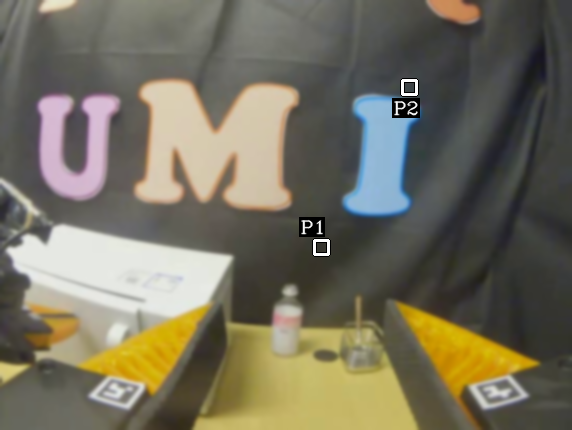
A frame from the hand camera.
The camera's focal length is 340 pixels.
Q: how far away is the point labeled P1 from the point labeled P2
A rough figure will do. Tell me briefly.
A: They're about 19 in apart.
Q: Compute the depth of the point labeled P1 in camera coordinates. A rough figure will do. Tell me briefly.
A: The point labeled P1 sits about 31 in away.
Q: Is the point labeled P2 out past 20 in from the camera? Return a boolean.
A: true
